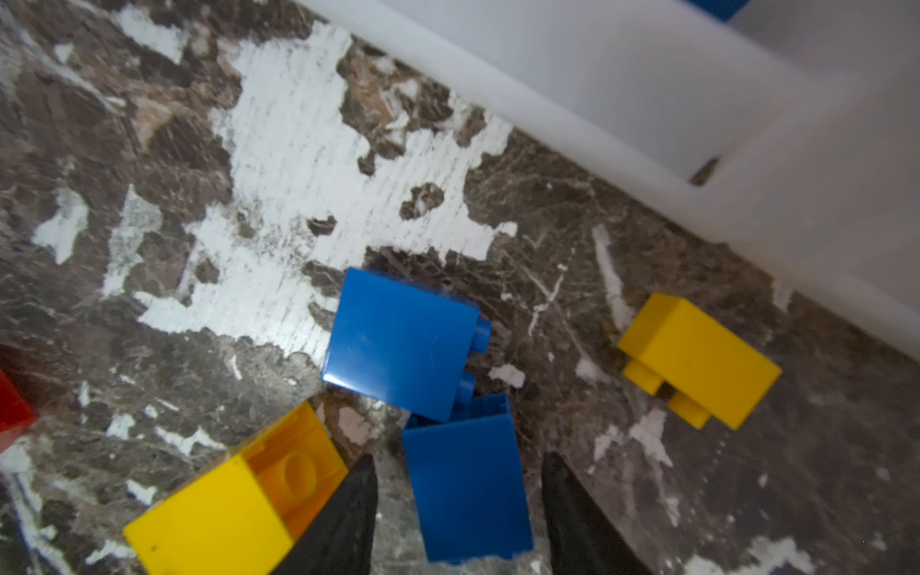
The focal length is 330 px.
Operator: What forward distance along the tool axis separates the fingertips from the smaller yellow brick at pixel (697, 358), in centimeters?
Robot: About 0.6 cm.
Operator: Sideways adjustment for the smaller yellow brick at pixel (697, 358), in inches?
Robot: Around 2.5 in to the right.
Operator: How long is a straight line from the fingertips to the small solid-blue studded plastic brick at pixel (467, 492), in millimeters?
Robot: The fingertips are 6 mm from the small solid-blue studded plastic brick at pixel (467, 492).
